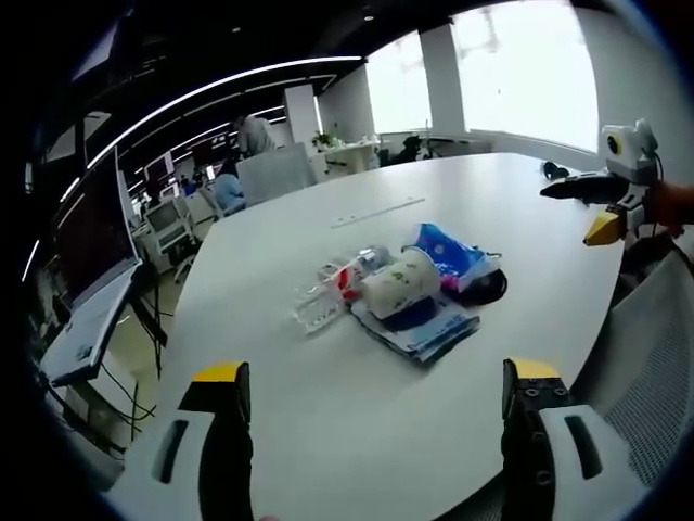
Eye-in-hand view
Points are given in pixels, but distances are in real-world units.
<question>Calculate the distance from the spot at (262, 145) to the spot at (361, 319).</question>
<answer>2.584 m</answer>
<question>For the log: distance between the spot at (530, 221) and the spot at (419, 122)?</question>
<answer>3.452 m</answer>
<question>Give the 3D distance separating the spot at (205, 266) and the spot at (216, 141).</question>
<answer>3.078 m</answer>
<question>How far back from the lens is the spot at (205, 266)?</question>
<answer>0.531 m</answer>
<question>What's the range from the camera to the spot at (216, 141)?</question>
<answer>2.363 m</answer>
<question>Figure out whether the spot at (262, 145) or the spot at (419, 122) is nearer the camera.</question>
<answer>the spot at (262, 145)</answer>
<question>How far away from the viewer does the spot at (272, 180) sit?</question>
<answer>1.187 m</answer>
<question>Find the depth of the spot at (530, 221).</question>
<answer>0.473 m</answer>
